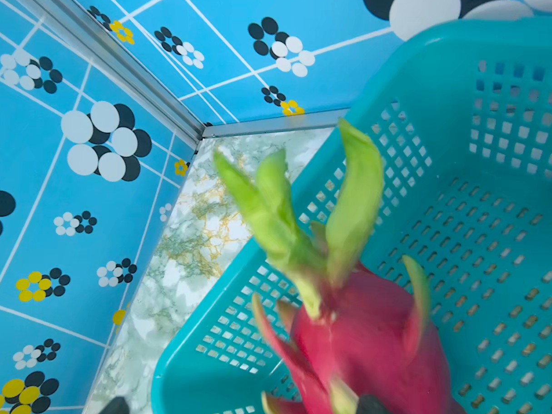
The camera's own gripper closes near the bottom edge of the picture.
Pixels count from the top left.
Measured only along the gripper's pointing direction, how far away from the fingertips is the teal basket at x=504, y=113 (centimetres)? That'd be 16.5 centimetres.
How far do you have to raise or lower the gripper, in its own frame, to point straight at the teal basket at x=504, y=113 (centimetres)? Move 6.6 centimetres up.
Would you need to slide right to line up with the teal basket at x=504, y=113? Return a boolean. true
